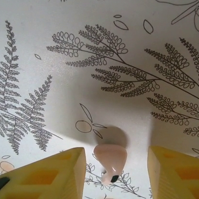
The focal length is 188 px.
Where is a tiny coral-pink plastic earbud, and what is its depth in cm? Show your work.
Location: (109, 157)
Endpoints: (107, 144), (117, 178)
Size in pixels = sqrt((117 - 107)^2 + (178 - 144)^2) = 35 px
Physical size: about 1.7 cm
Distance from the camera = focal length * physical size / size in pixels = 188 * 1.7 / 35 = 9.1 cm
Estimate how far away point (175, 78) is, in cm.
7.8
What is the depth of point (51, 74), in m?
0.086
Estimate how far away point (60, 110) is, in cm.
9.4
